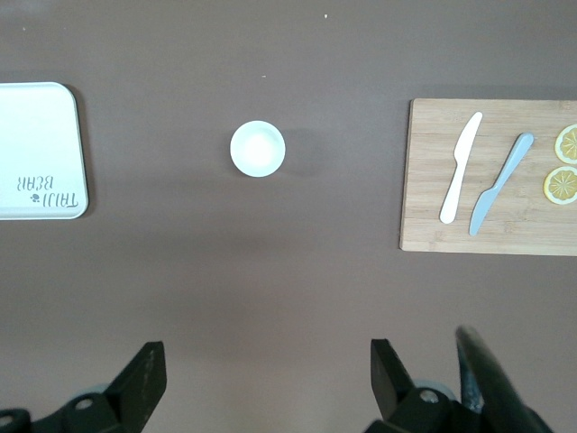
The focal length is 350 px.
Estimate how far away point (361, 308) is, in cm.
60.0
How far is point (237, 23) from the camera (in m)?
0.53
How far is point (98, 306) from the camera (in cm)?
62.3
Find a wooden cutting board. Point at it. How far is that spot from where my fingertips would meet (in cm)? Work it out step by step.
Where the fingertips would meet: pixel (267, 345), depth ≈ 16.4 cm
Wooden cutting board: pixel (524, 223), depth ≈ 55.0 cm
Forward = object depth - fingertip depth = 55.0 - 16.4 = 38.6 cm
Right of the fingertips ≈ 38.3 cm
Down from the fingertips ≈ -5.1 cm
Total distance = √(forward² + right² + down²) = √(38.6² + 38.3² + (-5.1)²) = 54.6 cm
